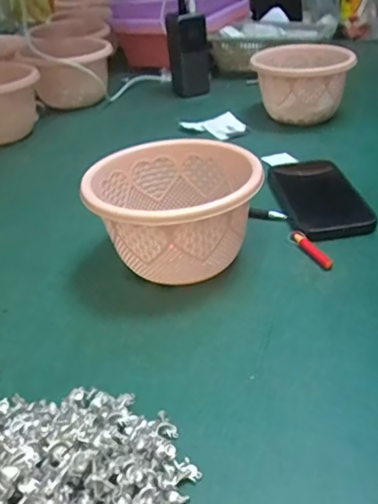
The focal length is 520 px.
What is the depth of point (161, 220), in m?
0.42
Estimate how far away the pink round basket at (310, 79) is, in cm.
77.5
